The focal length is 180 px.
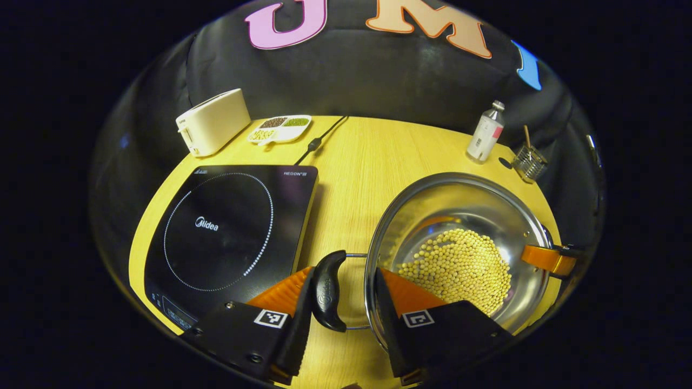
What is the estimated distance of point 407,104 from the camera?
1.284ft

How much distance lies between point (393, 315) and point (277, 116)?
54.6 centimetres

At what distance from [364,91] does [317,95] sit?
0.439 ft

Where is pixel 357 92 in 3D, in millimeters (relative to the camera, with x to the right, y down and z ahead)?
(29, -322, 387)

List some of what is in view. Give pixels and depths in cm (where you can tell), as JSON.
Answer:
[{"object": "divided dish", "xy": [279, 128], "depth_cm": 37.0}, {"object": "cord", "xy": [319, 140]}, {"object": "induction cooktop", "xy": [227, 227], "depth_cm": 15.9}, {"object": "table", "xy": [351, 162], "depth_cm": 30.3}, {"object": "pot", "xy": [459, 200], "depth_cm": 18.3}, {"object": "toaster", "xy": [213, 122], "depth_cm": 28.5}]

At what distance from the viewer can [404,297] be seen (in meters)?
0.086

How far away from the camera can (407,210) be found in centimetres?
16.3

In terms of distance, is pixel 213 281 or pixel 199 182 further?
pixel 199 182

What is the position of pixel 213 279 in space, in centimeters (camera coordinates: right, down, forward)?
(-13.7, 9.6, 11.8)

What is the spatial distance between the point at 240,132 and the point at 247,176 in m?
0.327

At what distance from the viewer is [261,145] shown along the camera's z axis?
348 millimetres

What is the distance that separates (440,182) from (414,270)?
114 millimetres

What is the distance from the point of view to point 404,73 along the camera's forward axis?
310 millimetres

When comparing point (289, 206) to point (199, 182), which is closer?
point (289, 206)

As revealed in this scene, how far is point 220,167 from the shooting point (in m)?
0.226

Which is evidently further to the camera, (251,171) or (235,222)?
(251,171)

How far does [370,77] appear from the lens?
340 millimetres

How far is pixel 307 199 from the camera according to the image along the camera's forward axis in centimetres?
18.9
